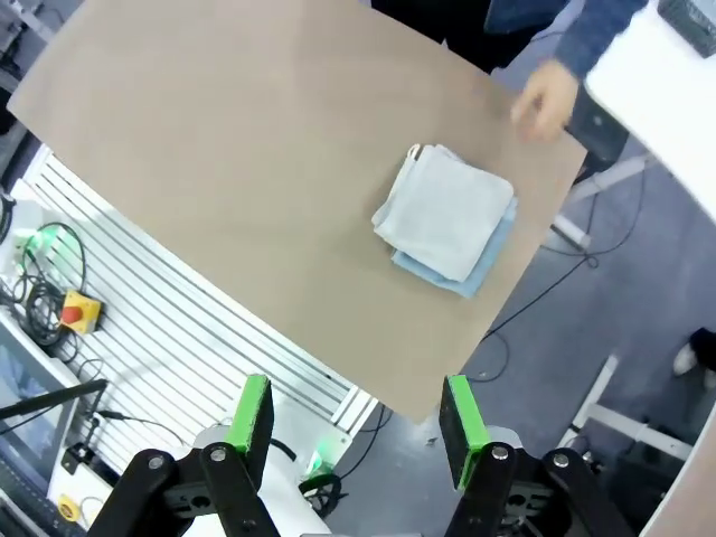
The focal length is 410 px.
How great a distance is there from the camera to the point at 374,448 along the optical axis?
1.51 metres

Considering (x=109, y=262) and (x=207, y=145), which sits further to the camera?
(x=109, y=262)

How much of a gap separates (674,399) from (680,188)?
1.07 m

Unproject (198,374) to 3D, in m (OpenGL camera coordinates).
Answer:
(-0.330, -0.199, -0.772)

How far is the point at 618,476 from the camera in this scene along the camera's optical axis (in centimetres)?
147.0

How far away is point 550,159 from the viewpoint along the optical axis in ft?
2.19

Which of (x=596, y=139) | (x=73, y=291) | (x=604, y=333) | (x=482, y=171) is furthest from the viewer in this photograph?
(x=604, y=333)

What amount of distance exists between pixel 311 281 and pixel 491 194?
331mm

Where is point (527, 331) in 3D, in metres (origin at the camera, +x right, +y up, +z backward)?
(0.686, -0.222, -1.546)

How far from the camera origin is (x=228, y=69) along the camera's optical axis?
664 millimetres

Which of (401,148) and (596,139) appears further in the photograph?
(596,139)

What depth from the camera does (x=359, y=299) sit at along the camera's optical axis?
64.8 centimetres

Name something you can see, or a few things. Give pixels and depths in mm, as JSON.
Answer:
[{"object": "pale blue-grey terry towel", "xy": [483, 262], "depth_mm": 626}, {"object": "cream-beige terry towel", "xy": [446, 210], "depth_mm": 642}]

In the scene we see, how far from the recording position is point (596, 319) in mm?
1547

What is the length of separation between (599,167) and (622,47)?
603mm

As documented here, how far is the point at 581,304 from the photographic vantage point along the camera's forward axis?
1.55 metres

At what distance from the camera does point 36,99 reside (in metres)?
0.66

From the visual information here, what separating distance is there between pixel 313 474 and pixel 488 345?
40.60 inches
